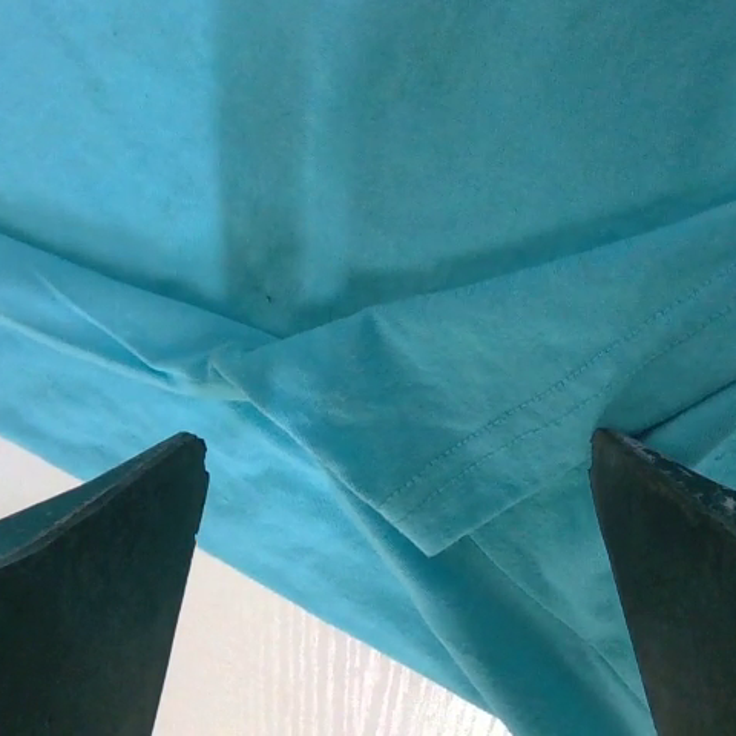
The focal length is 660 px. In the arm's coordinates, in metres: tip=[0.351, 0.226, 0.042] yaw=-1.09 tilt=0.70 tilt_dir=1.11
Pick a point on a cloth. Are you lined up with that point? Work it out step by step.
Cloth: pixel (382, 241)
Where the gripper would land, going straight down: (434, 413)
Offset right in the image ~ -0.017 m
Offset up in the image ~ 0.041 m
Image right, in the arm's axes = (cos(yaw), sin(yaw)) = (cos(-1.09), sin(-1.09)) = (0.462, -0.887)
Image up, in the arm's axes = (-sin(yaw), cos(yaw)) = (0.887, 0.462)
Move = offset right * image right + offset up * image up = -0.017 * (0.462, -0.887) + 0.041 * (0.887, 0.462) = (0.029, 0.034) m
Target = tip + move = (0.351, 0.226) + (0.029, 0.034) = (0.380, 0.260) m
Distance to move = sqrt(0.029**2 + 0.034**2) = 0.045 m
Lined up (within 0.02 m)? 0.045 >= 0.02, so no
